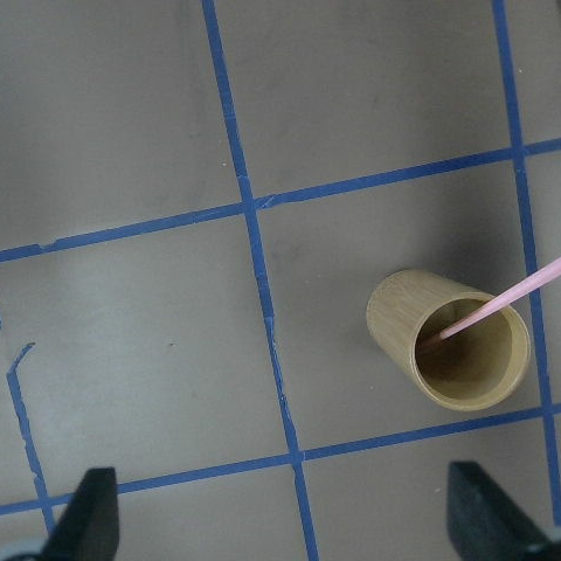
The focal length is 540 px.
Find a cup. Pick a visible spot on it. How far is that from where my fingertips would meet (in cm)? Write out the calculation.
Where the fingertips would meet: at (279, 480), depth: about 16.0 cm
Cup: at (473, 371), depth: about 41.0 cm
Ahead = object depth - fingertip depth = 41.0 - 16.0 = 25.0 cm
Right of the fingertips: about 16.5 cm
Down from the fingertips: about 1.1 cm
Total distance = sqrt(ahead^2 + right^2 + down^2) = sqrt(25.0^2 + 16.5^2 + 1.1^2) = 30.0 cm
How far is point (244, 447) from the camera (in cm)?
51.0
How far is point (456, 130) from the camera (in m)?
0.465
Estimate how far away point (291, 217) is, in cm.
47.8
